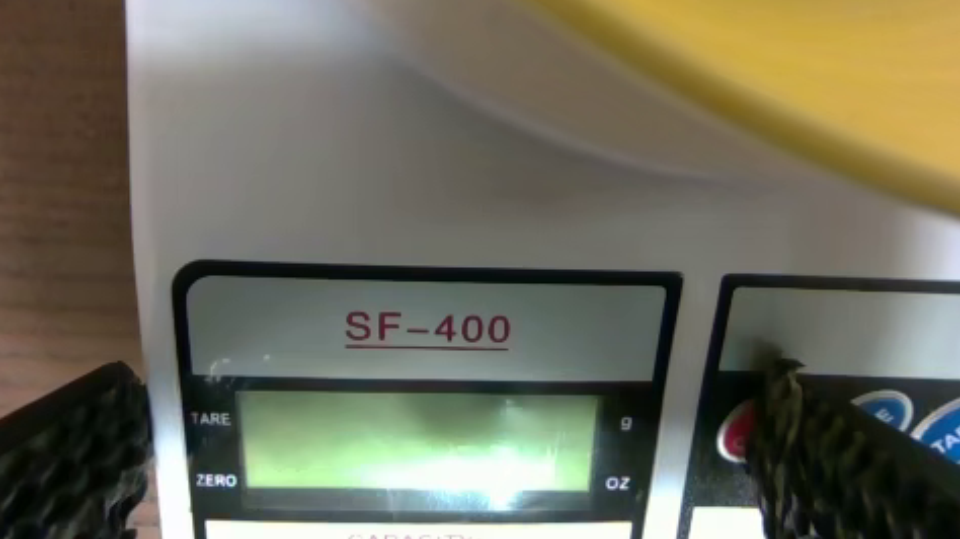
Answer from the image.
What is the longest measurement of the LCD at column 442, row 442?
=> I'd put the LCD at column 442, row 442 at 5.0 cm.
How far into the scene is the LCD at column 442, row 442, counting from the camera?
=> Around 9.5 cm.
